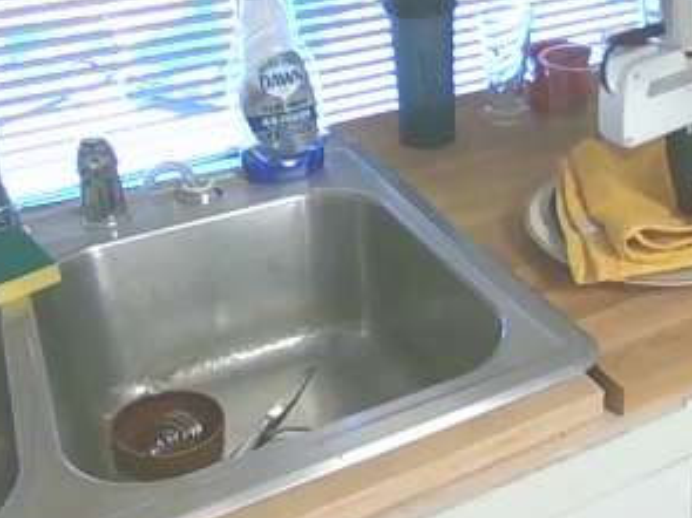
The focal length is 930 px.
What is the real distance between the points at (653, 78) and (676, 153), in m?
0.101
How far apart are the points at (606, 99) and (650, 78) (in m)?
0.042
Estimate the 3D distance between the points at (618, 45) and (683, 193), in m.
0.186
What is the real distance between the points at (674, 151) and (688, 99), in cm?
6.3
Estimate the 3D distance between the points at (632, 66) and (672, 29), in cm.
5.1
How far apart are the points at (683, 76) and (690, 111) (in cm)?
3.4
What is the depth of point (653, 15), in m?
0.801
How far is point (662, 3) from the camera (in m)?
0.789
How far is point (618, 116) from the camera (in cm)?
79.6
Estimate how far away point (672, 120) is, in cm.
82.3
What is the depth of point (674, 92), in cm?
81.5
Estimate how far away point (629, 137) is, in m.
0.801
